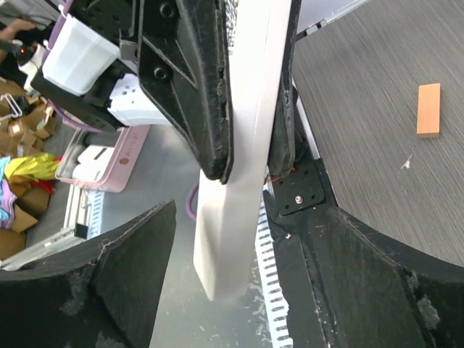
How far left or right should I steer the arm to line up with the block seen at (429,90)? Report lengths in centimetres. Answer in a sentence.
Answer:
The left/right displacement of the block seen at (429,90) relative to the tool tip is 23.2 cm to the right.
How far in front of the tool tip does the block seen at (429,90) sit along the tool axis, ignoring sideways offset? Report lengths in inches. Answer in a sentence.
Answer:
Along the tool axis, the block seen at (429,90) sits beyond the tool tip by 10.5 in.
